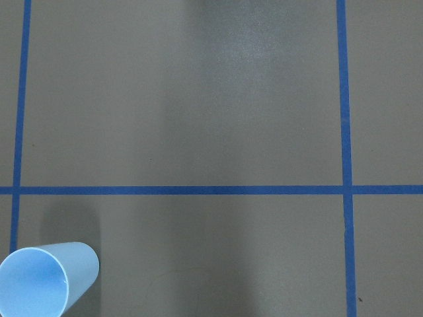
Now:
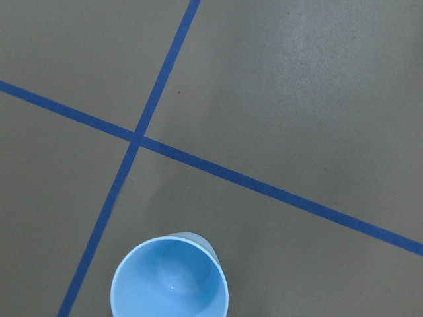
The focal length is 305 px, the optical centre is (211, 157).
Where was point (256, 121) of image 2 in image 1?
[92, 145]
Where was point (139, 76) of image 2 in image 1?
[3, 145]
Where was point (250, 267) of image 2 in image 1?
[124, 250]
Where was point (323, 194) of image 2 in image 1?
[155, 178]
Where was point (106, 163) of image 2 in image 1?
[1, 215]
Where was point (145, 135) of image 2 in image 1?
[21, 185]
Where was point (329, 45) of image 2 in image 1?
[123, 70]
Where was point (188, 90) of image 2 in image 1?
[39, 141]
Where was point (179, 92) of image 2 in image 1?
[33, 145]
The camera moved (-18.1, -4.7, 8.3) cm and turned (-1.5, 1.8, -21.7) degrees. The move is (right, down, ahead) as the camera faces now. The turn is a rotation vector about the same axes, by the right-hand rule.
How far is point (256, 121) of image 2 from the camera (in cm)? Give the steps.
Match in image 1: (92, 145)
Lens distortion: small
With the camera's turn undone = (92, 145) rotated by (1.5, -1.8, 21.7) degrees = (95, 91)
Shift in x = 95 − 256 = -161 px
Pixels from centre = 95 − 211 = -116 px
Depth = (focal length × move right − pixels from centre × move ahead) / shift = (305 × (-18.1) − (-116) × 8.3) / (-161) = (-5520.5 − (-962.8)) / (-161) = -4557.7 / (-161) = 28.3 cm
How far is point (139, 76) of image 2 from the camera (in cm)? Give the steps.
Match in image 1: (3, 145)
Lens distortion: small
With the camera's turn undone = (3, 145) rotated by (1.5, -1.8, 21.7) degrees = (9, 57)
Shift in x = 9 − 139 = -130 px
Pixels from centre = 9 − 211 = -202 px
Depth = (focal length × move right − pixels from centre × move ahead) / shift = (305 × (-18.1) − (-202) × 8.3) / (-130) = (-5520.5 − (-1676.6)) / (-130) = -3843.9 / (-130) = 29.6 cm
